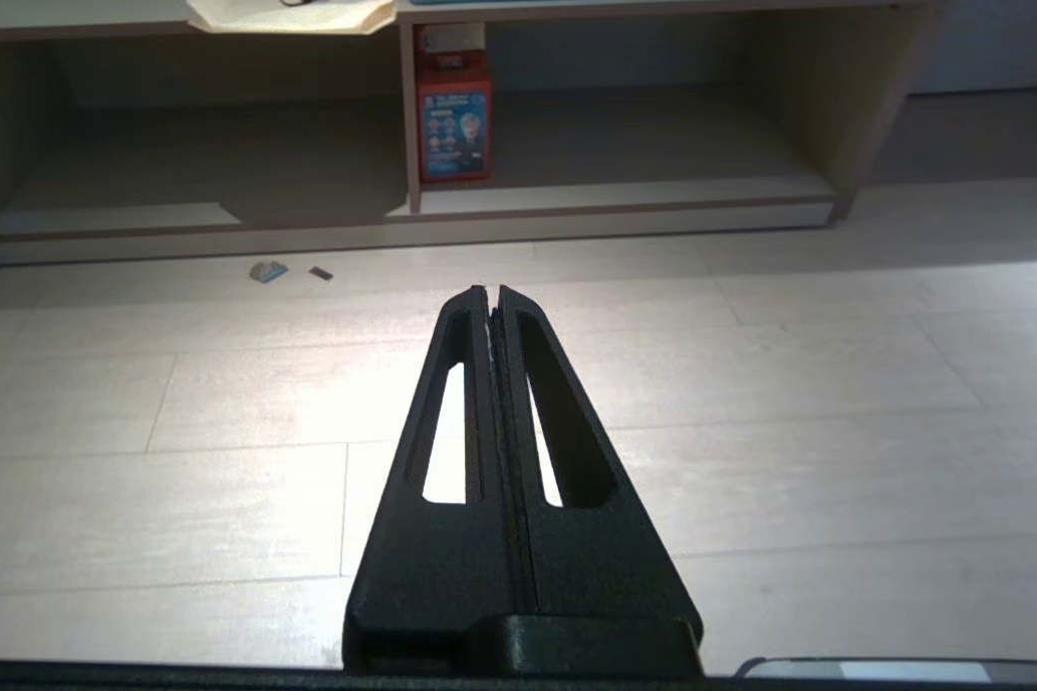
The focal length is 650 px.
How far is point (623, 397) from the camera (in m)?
0.965
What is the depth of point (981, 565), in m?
0.769
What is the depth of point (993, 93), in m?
1.617
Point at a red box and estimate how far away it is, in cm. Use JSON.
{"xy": [455, 81], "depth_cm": 113.2}
